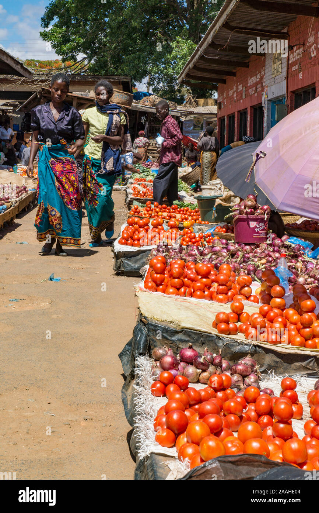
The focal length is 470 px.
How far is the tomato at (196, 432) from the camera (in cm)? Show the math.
Endpoints: (198, 420), (198, 445)
Real size: about 11.8 cm
Apparent size = 445 - 420 = 25 px
Distance = focal length * real size / apparent size = 470 * 11.8 / 25 = 221.8 cm
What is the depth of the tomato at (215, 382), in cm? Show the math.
Endpoints: (215, 374), (215, 390)
Real size: about 10.0 cm
Apparent size = 390 - 374 = 16 px
Distance = focal length * real size / apparent size = 470 * 10.0 / 16 = 293.8 cm
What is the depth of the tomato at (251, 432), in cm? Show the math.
Endpoints: (237, 433), (262, 433)
Real size: about 11.8 cm
Apparent size = 262 - 237 = 25 px
Distance = focal length * real size / apparent size = 470 * 11.8 / 25 = 221.8 cm
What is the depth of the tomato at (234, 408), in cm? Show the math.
Endpoints: (222, 407), (242, 407)
Real size: about 10.6 cm
Apparent size = 242 - 222 = 20 px
Distance = focal length * real size / apparent size = 470 * 10.6 / 20 = 249.1 cm
